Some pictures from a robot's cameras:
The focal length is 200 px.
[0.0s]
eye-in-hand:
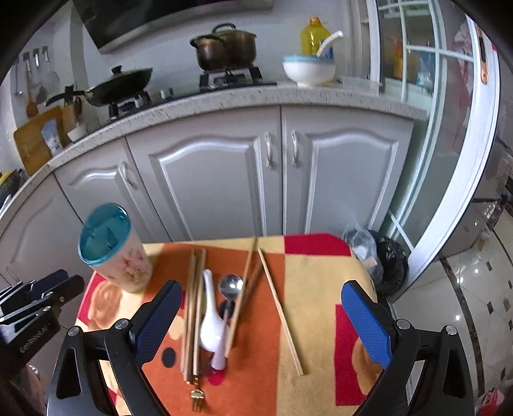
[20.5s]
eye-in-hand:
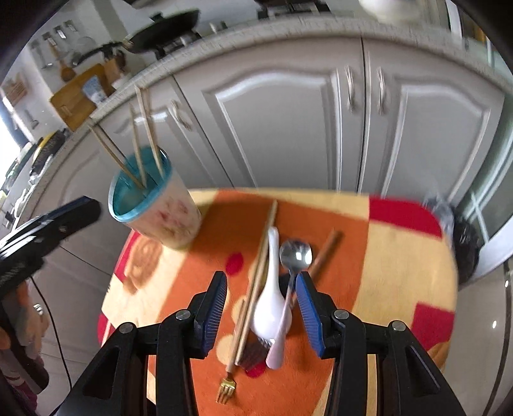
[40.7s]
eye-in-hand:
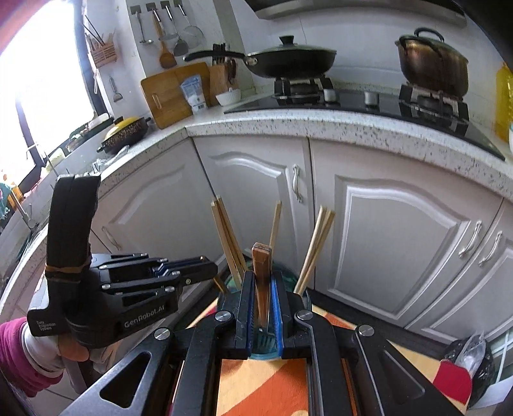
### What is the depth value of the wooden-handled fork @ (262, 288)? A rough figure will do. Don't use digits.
Twelve centimetres

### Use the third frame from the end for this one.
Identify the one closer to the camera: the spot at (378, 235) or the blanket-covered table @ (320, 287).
The blanket-covered table @ (320, 287)

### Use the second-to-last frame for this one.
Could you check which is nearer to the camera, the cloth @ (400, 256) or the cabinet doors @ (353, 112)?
The cloth

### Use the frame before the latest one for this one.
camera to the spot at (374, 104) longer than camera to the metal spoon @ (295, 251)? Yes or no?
Yes

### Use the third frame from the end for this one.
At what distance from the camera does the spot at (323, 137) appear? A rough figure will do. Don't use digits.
Forty-eight centimetres

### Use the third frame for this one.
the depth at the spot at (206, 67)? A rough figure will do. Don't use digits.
Seventy-five centimetres

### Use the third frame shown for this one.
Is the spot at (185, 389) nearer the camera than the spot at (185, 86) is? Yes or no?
Yes

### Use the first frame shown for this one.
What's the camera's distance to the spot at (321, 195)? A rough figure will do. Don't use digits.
Sixty-three centimetres

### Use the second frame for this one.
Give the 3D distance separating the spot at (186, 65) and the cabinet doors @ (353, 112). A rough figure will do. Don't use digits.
Forty centimetres

